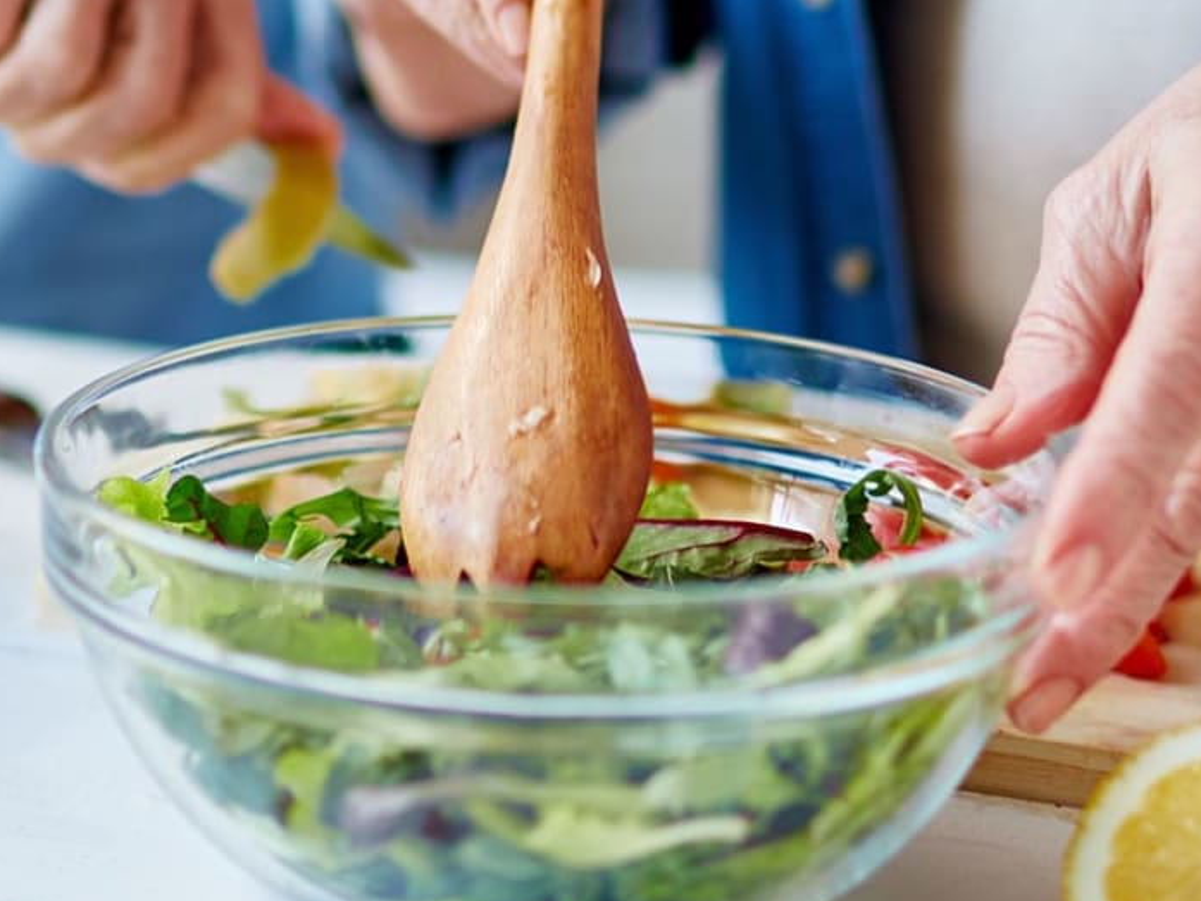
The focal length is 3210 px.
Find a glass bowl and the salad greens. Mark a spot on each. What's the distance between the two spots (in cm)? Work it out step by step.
Glass bowl: at (543, 686), depth ≈ 63.0 cm
Salad greens: at (553, 781), depth ≈ 63.5 cm
Difference across the image ≈ 1.9 cm
Depth difference = 63.5 − 63.0 = 0.5 cm
Distance = √(difference across the image² + depth difference²) = √(1.9² + 0.5²) = 2.0 cm
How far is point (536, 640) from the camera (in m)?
0.63
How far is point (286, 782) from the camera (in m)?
0.65
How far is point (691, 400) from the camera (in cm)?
86.1
